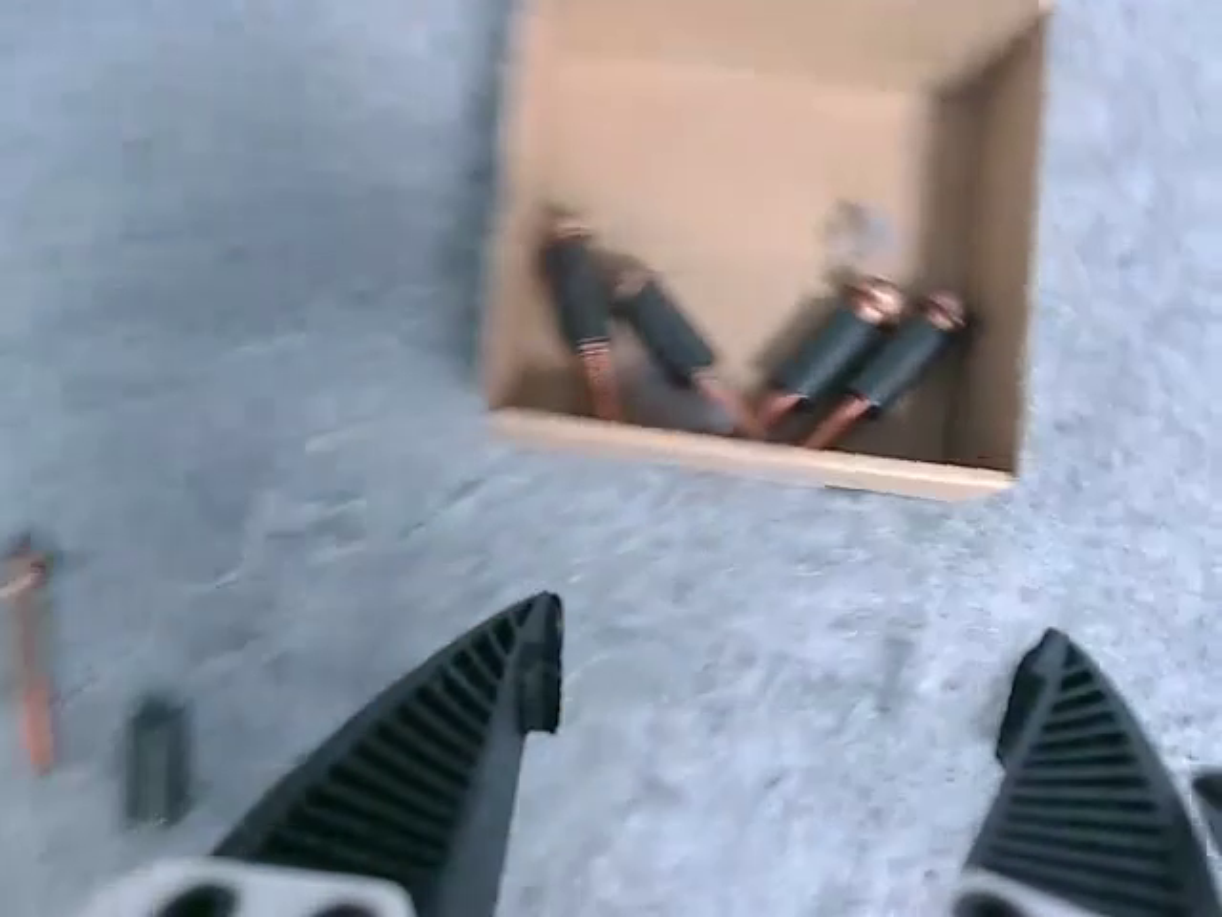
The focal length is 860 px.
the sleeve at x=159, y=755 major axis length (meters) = 0.043
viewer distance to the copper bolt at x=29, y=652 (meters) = 0.293
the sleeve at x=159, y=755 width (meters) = 0.022
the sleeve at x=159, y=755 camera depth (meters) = 0.290
